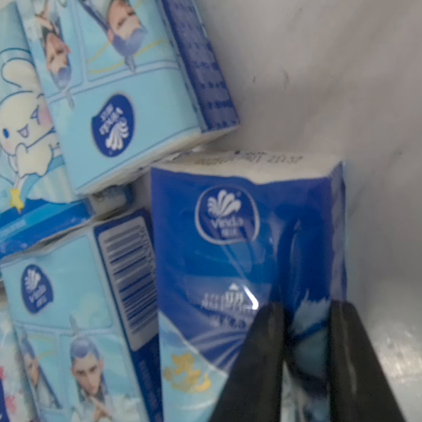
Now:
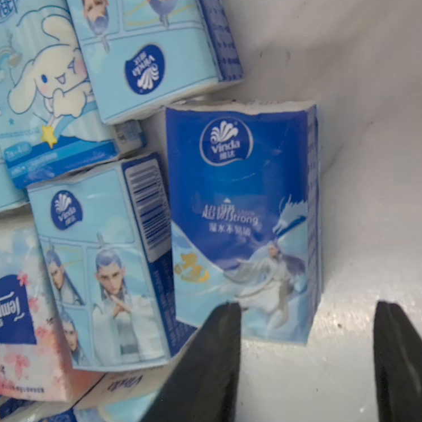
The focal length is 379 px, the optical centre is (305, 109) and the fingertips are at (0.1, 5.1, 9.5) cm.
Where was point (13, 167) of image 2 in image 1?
out of view
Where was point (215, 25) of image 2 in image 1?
[197, 62]
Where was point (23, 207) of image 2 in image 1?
out of view
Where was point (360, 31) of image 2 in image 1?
[371, 39]
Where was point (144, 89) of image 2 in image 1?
[113, 150]
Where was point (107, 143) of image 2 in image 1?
[78, 205]
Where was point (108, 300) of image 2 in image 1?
[86, 402]
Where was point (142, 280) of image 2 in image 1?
[124, 375]
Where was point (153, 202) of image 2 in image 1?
[136, 273]
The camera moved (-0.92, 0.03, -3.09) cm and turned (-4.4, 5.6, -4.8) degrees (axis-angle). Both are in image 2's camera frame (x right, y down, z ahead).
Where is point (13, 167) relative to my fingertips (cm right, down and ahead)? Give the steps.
Match in image 1: out of view, so can't triangulate
Depth: about 15.5 cm
Right of the camera = (x - centre x) * depth / focal length = (13 - 305) * 15.5 / 379 = -11.9 cm
Down from the camera = (y - centre y) * depth / focal length = (167 - 109) * 15.5 / 379 = 2.4 cm
From the fingertips = (right, down, depth) - fingertips = (-11.9, 2.4, 15.5) - (0.1, 5.1, 9.5) = (-12.0, -2.7, 6.0) cm
Would the fingertips close on that exact spot? no
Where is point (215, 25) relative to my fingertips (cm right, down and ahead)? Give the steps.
Match in image 1: (197, 62)
Lens distortion: small
With the camera's turn undone = (197, 62) rotated by (4.4, -5.6, 4.8) degrees = (160, 19)
Shift in x = 160 - 215 = -55 px
Pixels from centre = 160 - 305 = -145 px
Depth = (focal length * move right - pixels from centre * move ahead) / shift = (379 * (-0.92) - (-145) * (-3.09)) / (-55) = (-348.68 - 448.05) / (-55) = -796.73 / (-55) = 14.5 cm
Right of the camera: about -3.4 cm
Down from the camera: about -3.0 cm
From the fingertips = (right, down, depth) - fingertips = (-3.4, -3.0, 14.5) - (0.1, 5.1, 9.5) = (-3.5, -8.1, 5.0) cm
Would the fingertips close on that exact spot? no
